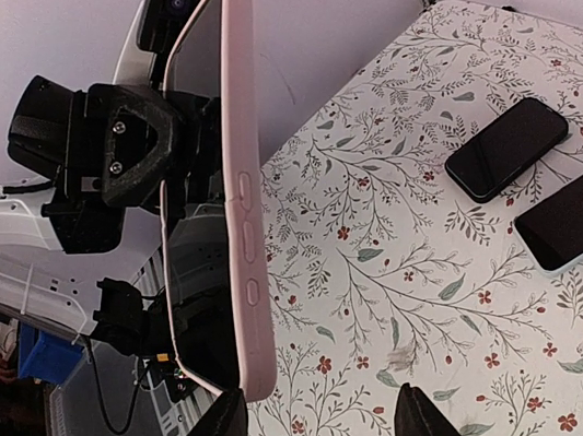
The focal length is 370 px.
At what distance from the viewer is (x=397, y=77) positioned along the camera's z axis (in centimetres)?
54.6

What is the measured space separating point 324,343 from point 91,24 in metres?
0.54

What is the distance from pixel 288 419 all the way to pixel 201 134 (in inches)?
13.81

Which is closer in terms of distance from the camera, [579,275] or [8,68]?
[579,275]

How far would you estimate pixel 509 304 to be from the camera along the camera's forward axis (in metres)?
0.30

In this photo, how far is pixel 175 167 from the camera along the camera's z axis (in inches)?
5.86

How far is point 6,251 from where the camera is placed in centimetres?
37.1

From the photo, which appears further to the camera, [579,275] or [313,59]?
[313,59]

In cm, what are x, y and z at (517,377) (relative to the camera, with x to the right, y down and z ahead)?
(19.5, 14.0, 26.2)

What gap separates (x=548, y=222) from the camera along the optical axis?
299 mm

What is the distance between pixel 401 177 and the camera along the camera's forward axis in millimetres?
448

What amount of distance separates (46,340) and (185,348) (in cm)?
71.2

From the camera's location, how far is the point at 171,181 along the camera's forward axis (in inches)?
6.26

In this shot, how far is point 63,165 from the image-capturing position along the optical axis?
251 mm

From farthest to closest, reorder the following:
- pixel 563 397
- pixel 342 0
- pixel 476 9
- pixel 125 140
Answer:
pixel 342 0
pixel 476 9
pixel 563 397
pixel 125 140

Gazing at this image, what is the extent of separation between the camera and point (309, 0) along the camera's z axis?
57.1 centimetres

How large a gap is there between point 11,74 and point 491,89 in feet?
2.27

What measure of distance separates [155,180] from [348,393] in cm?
30.1

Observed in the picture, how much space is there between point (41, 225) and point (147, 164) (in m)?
0.21

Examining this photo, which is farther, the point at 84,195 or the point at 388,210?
the point at 388,210

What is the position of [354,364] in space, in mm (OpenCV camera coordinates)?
(65, 153, 365)

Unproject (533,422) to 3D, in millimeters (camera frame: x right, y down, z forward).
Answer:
(201, 174, 235)

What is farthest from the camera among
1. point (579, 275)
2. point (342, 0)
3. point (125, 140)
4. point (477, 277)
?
point (342, 0)
